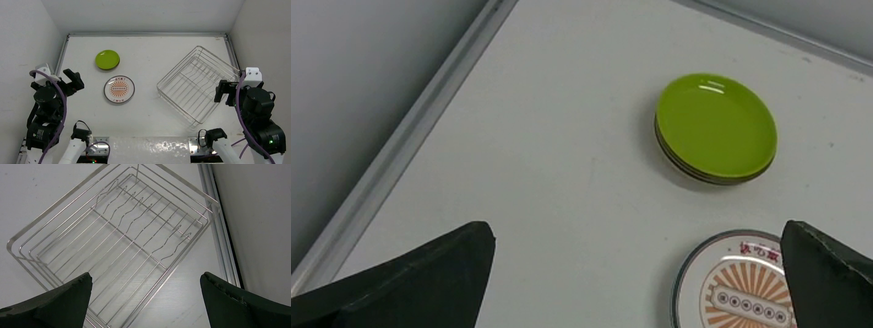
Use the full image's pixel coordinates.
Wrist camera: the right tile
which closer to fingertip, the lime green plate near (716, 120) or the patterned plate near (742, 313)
The patterned plate.
